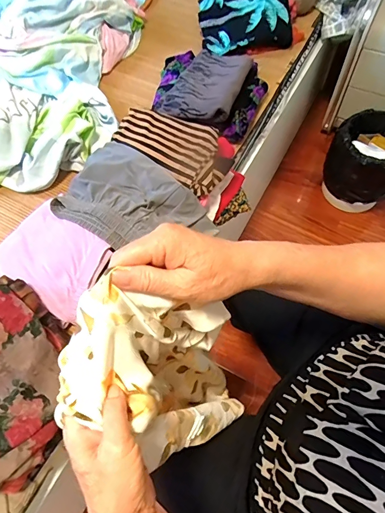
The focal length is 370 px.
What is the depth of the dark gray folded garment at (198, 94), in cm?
89.3
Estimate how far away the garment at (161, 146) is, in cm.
74.1
